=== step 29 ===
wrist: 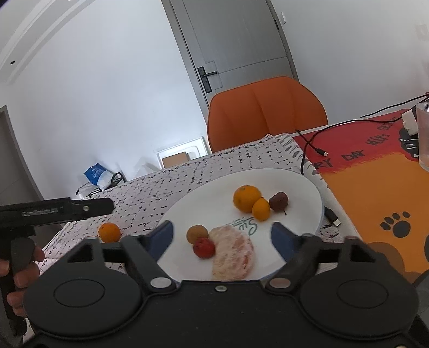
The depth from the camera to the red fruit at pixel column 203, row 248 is 21.4 centimetres.
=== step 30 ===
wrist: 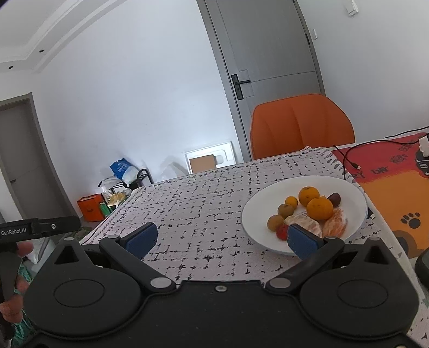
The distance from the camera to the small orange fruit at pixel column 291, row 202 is 34.3 centimetres.
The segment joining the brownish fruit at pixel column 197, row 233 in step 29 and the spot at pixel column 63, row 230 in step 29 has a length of 48.2 centimetres.
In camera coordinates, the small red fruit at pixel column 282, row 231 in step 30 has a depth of 27.9 centimetres.
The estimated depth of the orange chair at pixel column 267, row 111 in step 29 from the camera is 77.4 centimetres.
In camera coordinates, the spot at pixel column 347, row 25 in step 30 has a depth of 73.3 centimetres.
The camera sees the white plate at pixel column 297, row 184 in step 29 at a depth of 24.0 centimetres.
